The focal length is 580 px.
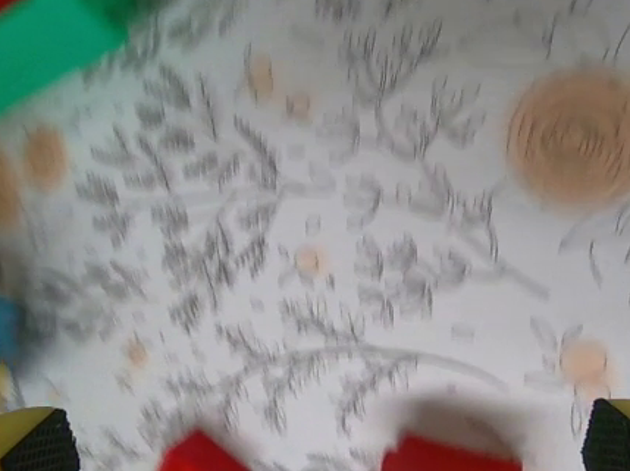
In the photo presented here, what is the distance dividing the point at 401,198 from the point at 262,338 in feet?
0.254

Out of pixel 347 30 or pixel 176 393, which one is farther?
pixel 176 393

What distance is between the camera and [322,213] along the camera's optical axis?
0.199m

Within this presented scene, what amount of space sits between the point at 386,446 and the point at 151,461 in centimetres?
11.4

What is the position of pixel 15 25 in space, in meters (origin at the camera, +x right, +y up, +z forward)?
(-0.102, 0.071, 0.192)

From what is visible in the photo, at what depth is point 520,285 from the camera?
17.3 cm

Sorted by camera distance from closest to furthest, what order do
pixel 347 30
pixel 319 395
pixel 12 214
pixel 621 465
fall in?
pixel 621 465, pixel 347 30, pixel 319 395, pixel 12 214

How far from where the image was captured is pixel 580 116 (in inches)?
6.22

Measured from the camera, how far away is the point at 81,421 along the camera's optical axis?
0.274m

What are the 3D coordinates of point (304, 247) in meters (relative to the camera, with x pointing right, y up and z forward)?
(-0.004, -0.004, 0.205)

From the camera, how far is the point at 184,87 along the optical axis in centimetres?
21.8

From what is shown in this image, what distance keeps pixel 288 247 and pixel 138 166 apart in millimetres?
75

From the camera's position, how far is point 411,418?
7.72 inches

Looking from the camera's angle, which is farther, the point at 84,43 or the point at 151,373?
the point at 151,373

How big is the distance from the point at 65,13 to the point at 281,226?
101 mm

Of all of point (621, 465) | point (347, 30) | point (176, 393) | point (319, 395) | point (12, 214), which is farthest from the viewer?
point (12, 214)

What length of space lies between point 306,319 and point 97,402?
0.400ft

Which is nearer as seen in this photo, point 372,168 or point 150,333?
point 372,168

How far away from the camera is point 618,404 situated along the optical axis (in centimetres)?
8.6

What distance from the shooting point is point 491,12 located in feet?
0.538

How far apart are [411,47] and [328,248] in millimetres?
72

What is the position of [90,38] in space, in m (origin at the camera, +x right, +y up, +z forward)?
(-0.077, 0.067, 0.193)

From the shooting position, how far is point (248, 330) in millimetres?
222
